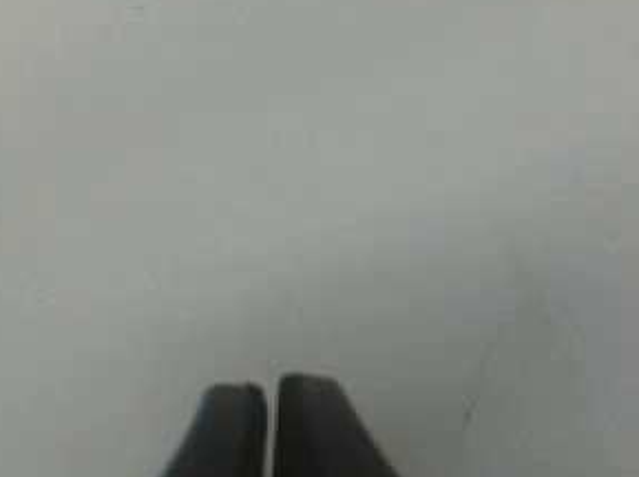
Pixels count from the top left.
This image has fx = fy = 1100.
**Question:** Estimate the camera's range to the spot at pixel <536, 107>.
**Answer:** 27.0 centimeters

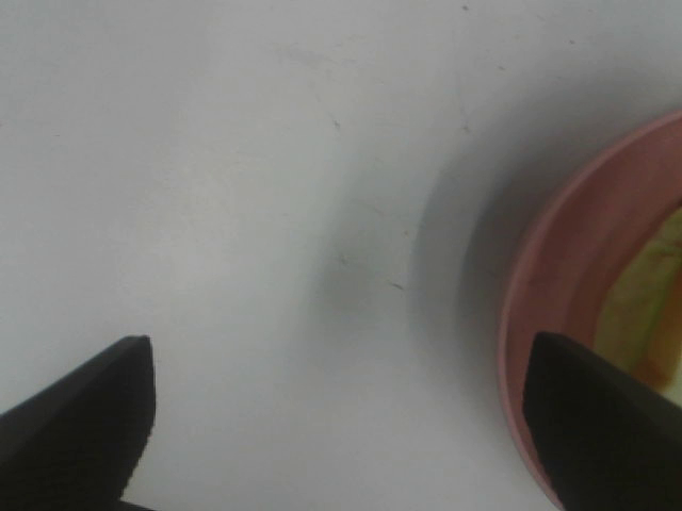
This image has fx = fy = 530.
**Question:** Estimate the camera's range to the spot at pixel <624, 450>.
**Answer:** 8.5 centimeters

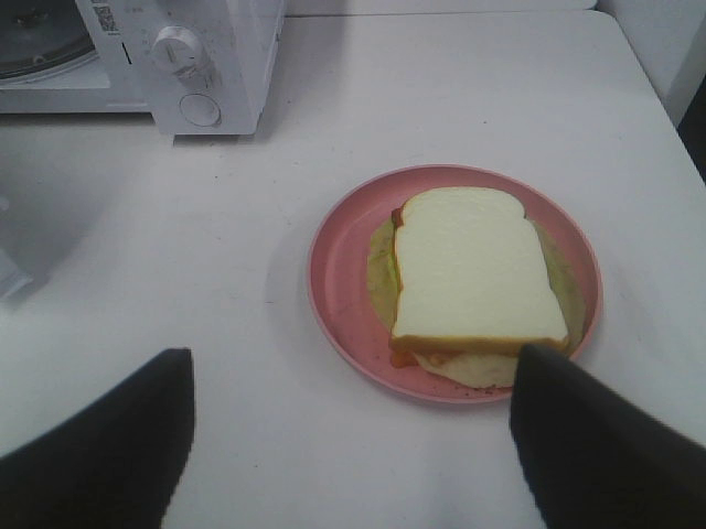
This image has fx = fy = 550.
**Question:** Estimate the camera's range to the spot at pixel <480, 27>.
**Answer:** 66.3 centimeters

